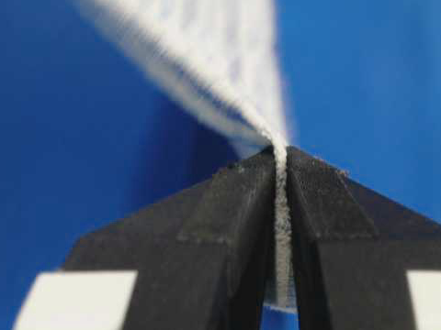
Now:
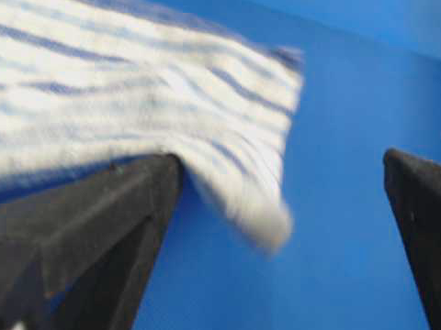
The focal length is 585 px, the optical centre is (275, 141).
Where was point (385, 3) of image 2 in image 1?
out of view
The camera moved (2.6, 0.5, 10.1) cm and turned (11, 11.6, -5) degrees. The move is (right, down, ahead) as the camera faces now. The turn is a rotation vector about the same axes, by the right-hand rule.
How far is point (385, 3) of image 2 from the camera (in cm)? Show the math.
Same point in image 1: out of view, so can't triangulate
Depth by eye ~ 32.4 cm
